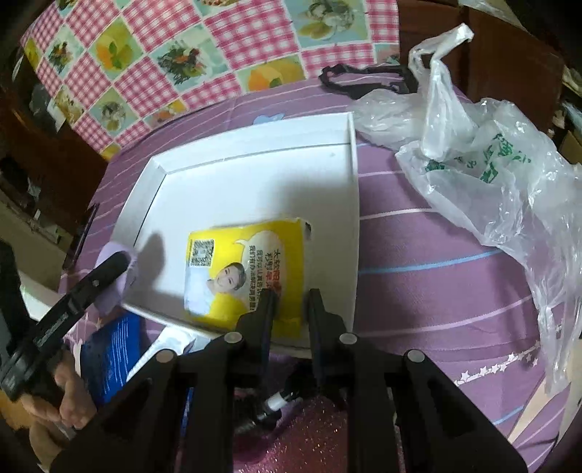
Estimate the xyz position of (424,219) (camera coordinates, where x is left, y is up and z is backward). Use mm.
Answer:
(-104, 16, -147)

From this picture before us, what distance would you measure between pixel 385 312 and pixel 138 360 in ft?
0.684

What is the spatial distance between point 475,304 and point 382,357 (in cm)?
10.3

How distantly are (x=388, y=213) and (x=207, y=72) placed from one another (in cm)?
39.1

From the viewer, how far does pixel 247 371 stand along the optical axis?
0.067 m

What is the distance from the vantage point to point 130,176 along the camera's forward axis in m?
0.361

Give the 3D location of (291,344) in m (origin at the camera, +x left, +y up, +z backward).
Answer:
(-0.002, -0.058, -0.116)

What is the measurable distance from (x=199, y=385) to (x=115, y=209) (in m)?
0.406

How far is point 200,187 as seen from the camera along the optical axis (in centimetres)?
24.2

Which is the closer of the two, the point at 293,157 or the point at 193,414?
the point at 193,414

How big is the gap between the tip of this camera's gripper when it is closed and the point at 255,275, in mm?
26

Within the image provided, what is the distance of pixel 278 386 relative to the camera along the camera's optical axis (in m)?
0.125

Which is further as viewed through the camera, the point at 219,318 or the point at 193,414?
the point at 219,318

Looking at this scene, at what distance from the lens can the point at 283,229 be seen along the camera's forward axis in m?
0.137

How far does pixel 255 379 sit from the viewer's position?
0.216 feet

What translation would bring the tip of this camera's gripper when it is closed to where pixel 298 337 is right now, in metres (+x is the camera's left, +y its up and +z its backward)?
(-0.004, -0.017, 0.014)

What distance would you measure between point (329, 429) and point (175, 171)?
0.332 meters

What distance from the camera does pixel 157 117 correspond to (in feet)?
1.248

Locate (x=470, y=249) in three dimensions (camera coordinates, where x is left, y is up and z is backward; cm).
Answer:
(-13.4, -0.7, -12.4)

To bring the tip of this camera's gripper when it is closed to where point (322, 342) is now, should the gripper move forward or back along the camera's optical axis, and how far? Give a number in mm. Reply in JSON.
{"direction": "back", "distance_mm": 51}

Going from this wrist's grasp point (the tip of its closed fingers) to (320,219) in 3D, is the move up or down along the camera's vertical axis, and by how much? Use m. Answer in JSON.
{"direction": "up", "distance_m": 0.053}

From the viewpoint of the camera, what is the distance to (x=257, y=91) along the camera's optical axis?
13.58 inches

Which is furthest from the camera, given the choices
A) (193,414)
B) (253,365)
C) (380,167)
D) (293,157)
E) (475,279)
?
(293,157)

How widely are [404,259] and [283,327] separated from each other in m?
0.093

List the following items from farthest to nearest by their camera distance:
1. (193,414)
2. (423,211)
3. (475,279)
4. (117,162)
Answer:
1. (117,162)
2. (423,211)
3. (475,279)
4. (193,414)

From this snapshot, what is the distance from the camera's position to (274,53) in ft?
0.913

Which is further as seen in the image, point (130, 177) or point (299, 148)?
point (130, 177)
